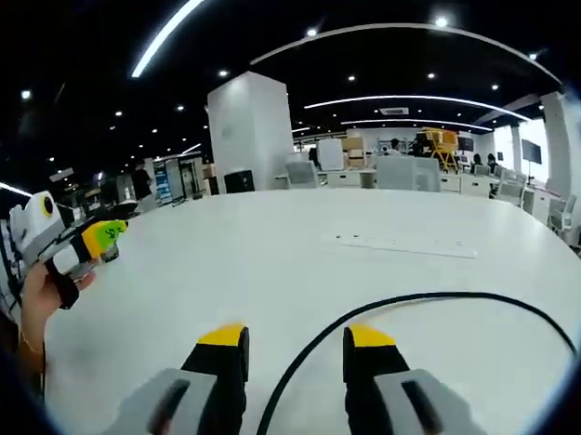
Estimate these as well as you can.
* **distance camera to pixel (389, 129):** 5.26 m
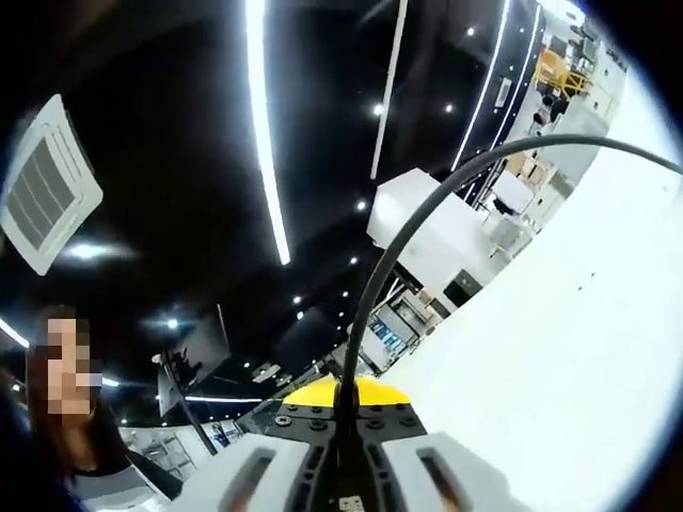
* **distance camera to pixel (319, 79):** 1.67 m
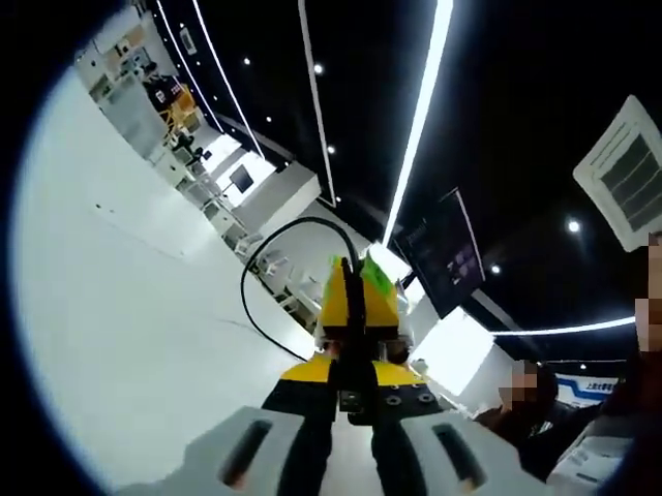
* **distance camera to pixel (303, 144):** 4.13 m
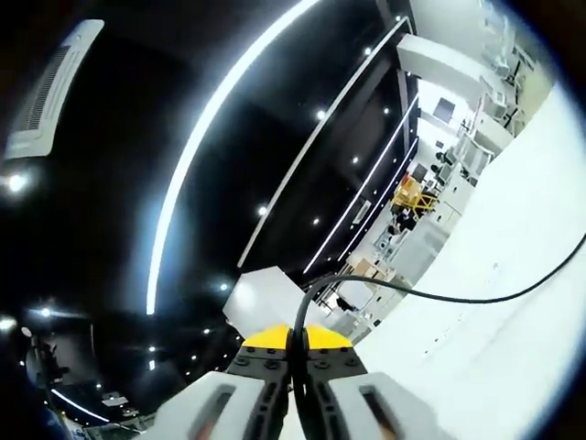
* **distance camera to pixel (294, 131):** 2.59 m
